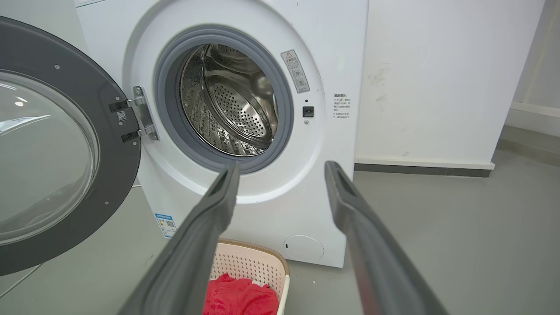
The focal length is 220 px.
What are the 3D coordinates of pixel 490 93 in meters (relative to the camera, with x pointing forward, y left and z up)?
(0.832, -0.855, 0.248)

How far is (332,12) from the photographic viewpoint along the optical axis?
34.5cm

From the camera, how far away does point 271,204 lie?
0.57 metres

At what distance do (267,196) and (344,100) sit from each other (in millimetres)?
305

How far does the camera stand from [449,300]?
1.763 feet

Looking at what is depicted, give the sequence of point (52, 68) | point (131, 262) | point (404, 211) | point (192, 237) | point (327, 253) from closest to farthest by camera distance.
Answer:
point (192, 237)
point (52, 68)
point (327, 253)
point (131, 262)
point (404, 211)

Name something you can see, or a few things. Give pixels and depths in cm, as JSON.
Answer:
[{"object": "white washing machine", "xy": [332, 53], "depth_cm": 37.1}, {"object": "cream perforated basket", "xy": [276, 266], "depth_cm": 54.5}]

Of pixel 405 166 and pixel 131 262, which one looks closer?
pixel 131 262

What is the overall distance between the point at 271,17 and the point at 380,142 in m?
0.83

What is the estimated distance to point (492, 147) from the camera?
0.92 meters

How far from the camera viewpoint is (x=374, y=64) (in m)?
0.88

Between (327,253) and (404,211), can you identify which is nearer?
(327,253)

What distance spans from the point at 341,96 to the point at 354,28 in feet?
0.36

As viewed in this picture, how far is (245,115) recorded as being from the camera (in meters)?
0.90

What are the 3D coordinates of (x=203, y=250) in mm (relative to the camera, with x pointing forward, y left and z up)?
(71, 25, -31)

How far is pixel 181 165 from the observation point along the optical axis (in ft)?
1.98

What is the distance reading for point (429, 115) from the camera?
91.9 cm

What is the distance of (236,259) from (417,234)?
61.4 centimetres
